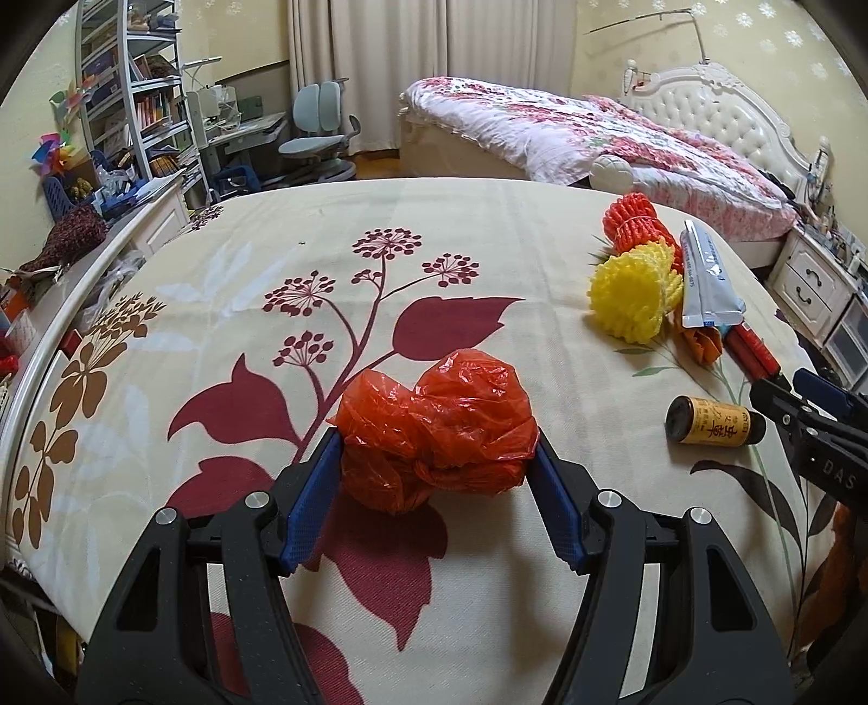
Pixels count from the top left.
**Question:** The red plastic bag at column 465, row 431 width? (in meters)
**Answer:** 0.037 m, roughly.

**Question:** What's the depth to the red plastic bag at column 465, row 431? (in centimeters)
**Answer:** Roughly 9.5 cm from the viewpoint.

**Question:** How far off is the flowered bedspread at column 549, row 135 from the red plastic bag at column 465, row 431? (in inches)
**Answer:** That's roughly 30.6 in.

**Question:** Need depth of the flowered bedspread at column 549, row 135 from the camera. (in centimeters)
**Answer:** About 61.9 cm from the camera.

